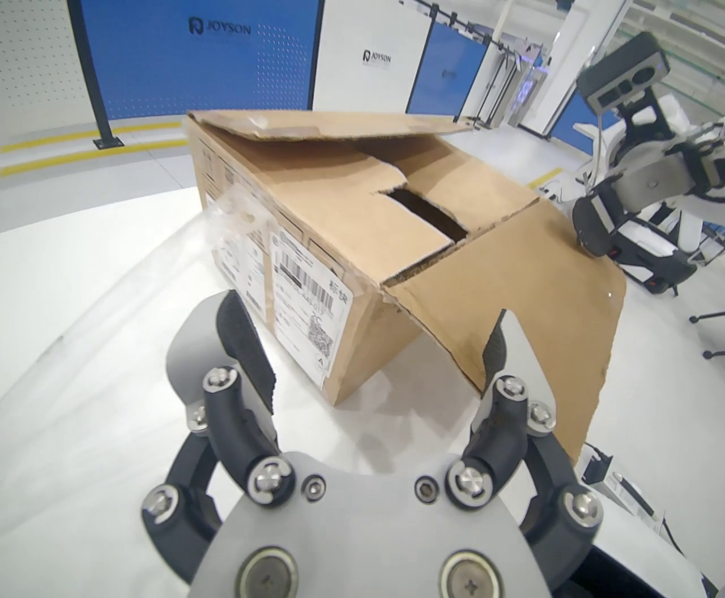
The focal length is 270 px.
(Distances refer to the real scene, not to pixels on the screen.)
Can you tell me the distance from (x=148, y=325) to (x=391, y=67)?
3314 mm

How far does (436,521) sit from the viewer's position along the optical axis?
0.179 feet

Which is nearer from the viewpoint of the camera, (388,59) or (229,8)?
(229,8)

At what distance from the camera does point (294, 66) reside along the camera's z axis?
6.502ft

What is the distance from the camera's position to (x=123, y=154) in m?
1.481

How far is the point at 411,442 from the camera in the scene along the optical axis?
25.6cm

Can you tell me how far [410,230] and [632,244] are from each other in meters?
2.739

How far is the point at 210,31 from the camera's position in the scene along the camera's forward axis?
150.5 centimetres

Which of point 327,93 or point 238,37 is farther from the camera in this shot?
point 327,93

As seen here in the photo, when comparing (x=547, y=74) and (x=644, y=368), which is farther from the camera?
(x=547, y=74)

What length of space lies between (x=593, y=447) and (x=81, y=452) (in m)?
1.401

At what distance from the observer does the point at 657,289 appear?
6.643ft

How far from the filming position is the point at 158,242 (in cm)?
33.4

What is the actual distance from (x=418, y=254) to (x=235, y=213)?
0.122 meters

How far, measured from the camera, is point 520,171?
3.447 metres

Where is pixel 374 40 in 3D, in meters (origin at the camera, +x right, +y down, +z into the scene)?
(0.040, -2.270, 2.255)

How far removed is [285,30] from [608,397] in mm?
2969

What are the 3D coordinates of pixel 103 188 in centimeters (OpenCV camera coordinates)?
(-132.6, -55.0, 126.3)

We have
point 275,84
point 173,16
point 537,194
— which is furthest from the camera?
point 275,84

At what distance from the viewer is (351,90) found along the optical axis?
247.4cm

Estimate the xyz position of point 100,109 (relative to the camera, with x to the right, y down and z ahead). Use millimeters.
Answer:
(-1548, -1092, 1410)

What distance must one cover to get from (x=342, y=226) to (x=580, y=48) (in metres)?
7.365

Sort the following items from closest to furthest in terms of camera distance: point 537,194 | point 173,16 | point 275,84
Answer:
point 537,194 < point 173,16 < point 275,84
